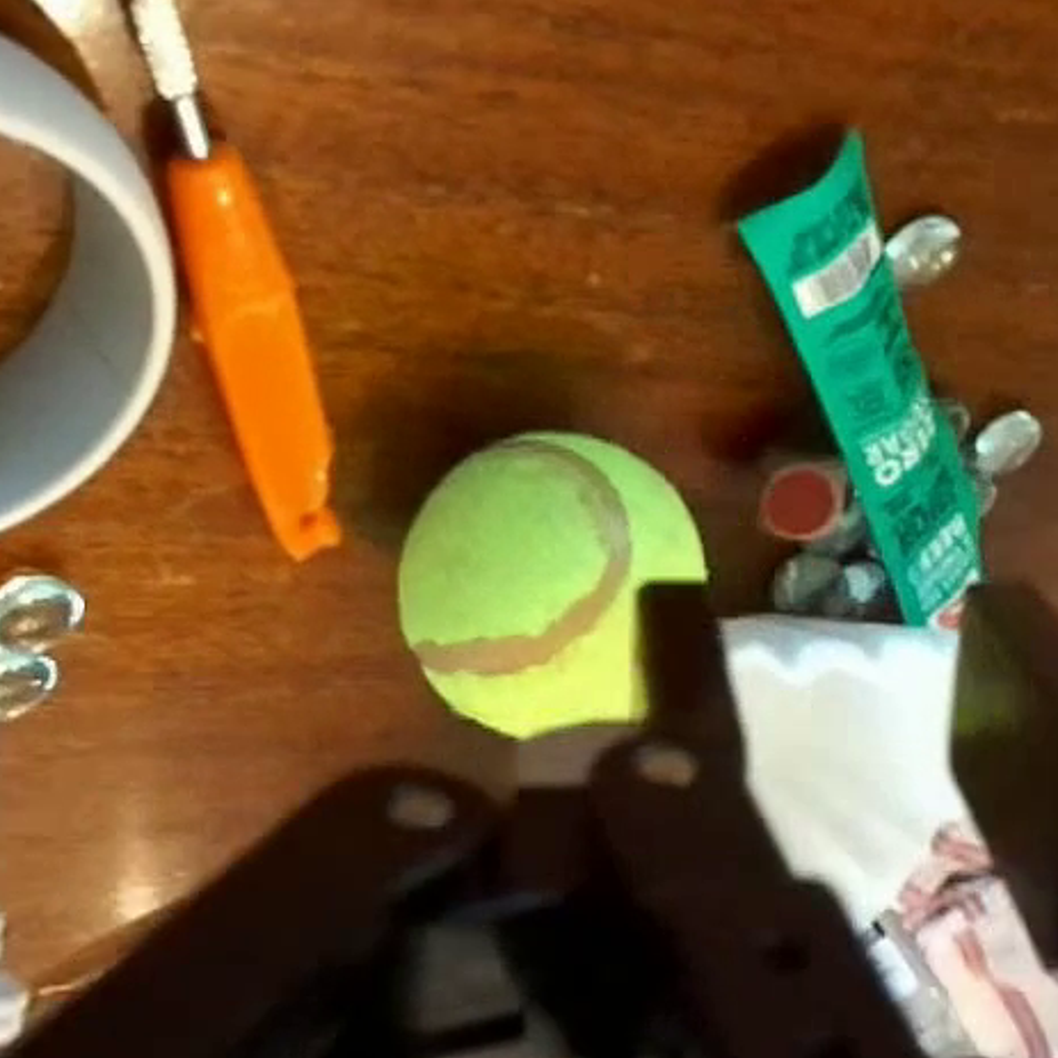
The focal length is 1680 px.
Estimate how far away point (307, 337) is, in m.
0.318
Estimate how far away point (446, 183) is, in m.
0.306
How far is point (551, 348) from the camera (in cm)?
34.9
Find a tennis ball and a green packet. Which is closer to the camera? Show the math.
Tennis ball: at (542, 576), depth ~ 31.5 cm
Green packet: at (874, 369), depth ~ 36.6 cm
Compare the depths: 31.5 < 36.6
Closer: tennis ball
